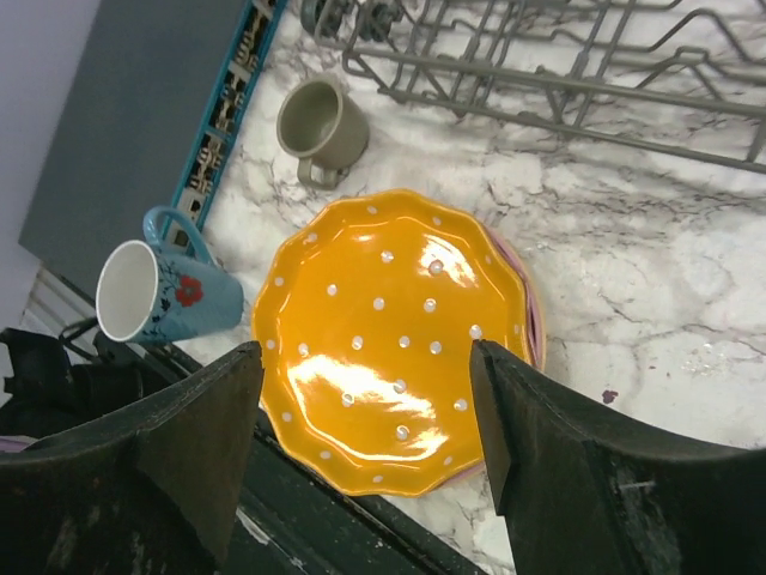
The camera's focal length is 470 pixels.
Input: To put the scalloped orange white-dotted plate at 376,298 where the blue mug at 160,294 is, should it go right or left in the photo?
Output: Left.
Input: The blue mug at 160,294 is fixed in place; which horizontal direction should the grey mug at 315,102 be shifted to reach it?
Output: Left.
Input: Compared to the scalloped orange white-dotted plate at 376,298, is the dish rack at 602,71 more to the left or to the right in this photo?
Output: Right.
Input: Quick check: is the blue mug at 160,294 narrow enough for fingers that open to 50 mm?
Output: No.
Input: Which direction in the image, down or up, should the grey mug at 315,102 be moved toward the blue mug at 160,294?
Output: Down.
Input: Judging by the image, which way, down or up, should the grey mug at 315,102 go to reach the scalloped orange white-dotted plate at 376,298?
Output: Down.
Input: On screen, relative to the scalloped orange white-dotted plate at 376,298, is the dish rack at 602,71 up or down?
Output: Up.
